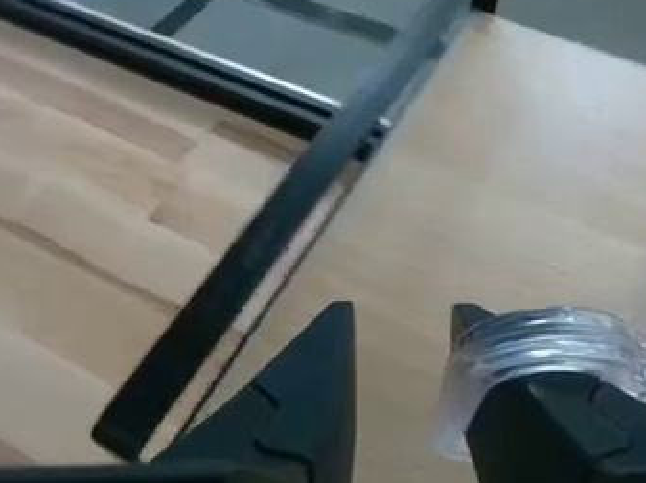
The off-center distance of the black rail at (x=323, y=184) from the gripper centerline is 2.0 cm to the left.
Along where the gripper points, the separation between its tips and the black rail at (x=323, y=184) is 4.9 cm.
